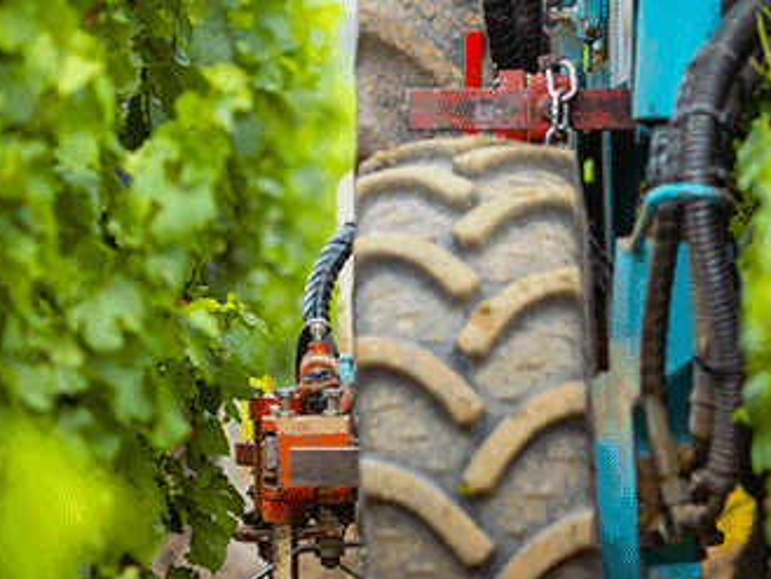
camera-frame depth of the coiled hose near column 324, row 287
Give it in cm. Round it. 249 cm
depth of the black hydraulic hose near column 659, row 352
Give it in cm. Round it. 163 cm
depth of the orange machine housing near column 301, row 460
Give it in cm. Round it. 179 cm
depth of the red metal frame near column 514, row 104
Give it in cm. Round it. 180 cm
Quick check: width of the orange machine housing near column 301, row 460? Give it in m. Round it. 0.18 m
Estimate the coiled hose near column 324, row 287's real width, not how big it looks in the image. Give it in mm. 46 mm
